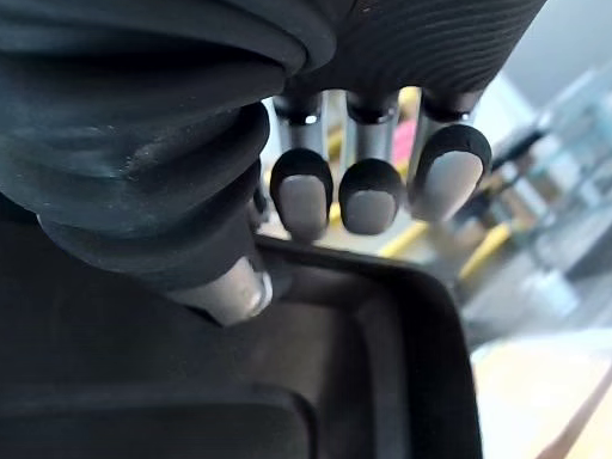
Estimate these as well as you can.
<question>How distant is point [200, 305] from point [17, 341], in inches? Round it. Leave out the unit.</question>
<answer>4</answer>
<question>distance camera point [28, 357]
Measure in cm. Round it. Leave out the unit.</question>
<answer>14</answer>
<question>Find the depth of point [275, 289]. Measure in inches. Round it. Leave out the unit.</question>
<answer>5</answer>
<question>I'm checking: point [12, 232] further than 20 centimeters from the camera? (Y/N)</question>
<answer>N</answer>
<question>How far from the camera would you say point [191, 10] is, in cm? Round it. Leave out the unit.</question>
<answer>4</answer>
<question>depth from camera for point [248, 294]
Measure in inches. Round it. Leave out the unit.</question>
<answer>4</answer>
